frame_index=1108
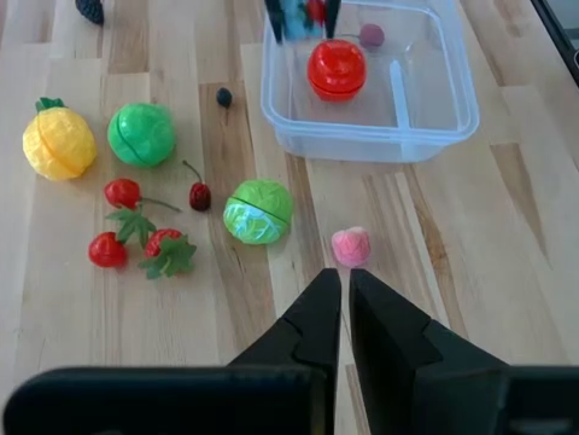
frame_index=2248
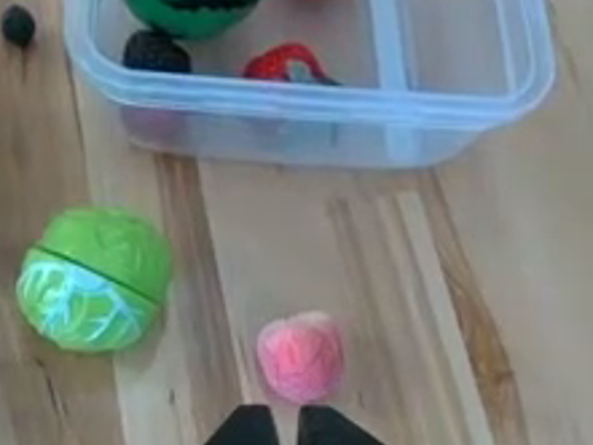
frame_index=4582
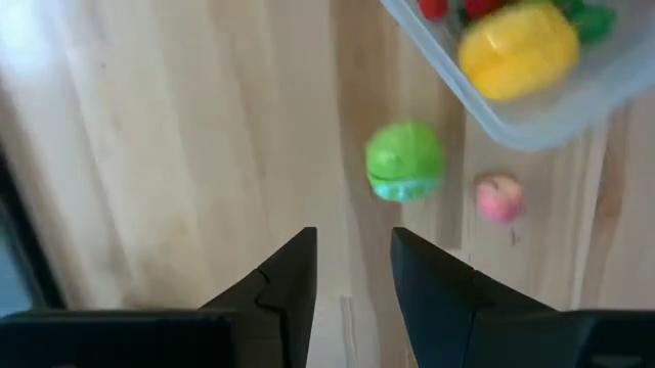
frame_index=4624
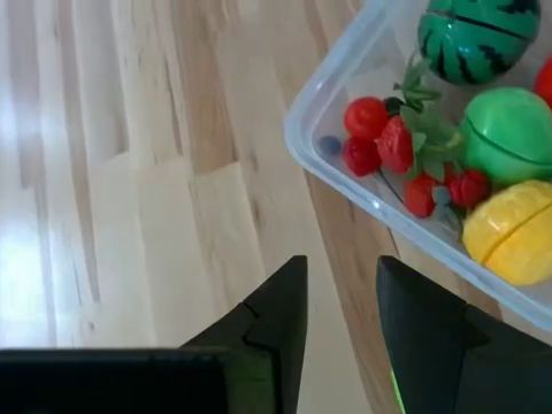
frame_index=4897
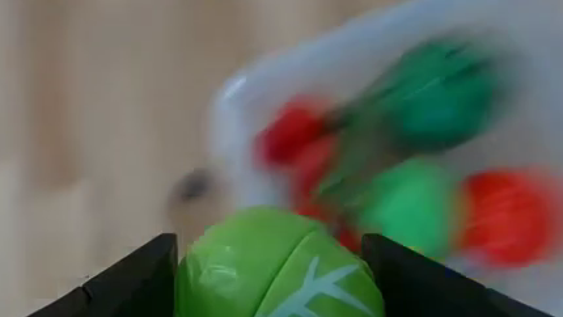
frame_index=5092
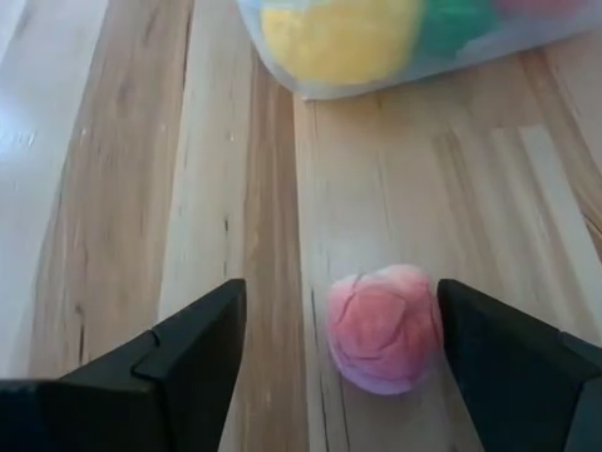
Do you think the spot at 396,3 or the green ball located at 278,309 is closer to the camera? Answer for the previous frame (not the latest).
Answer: The green ball located at 278,309.
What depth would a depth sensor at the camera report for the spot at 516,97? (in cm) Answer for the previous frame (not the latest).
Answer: 27.5 centimeters.
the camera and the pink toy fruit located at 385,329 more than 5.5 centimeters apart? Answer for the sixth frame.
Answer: Yes.
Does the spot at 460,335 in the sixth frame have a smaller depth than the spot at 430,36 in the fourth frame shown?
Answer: Yes.
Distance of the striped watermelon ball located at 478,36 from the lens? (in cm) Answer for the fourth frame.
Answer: 17.8 centimeters.
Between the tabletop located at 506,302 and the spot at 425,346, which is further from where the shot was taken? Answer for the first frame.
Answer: The tabletop located at 506,302.
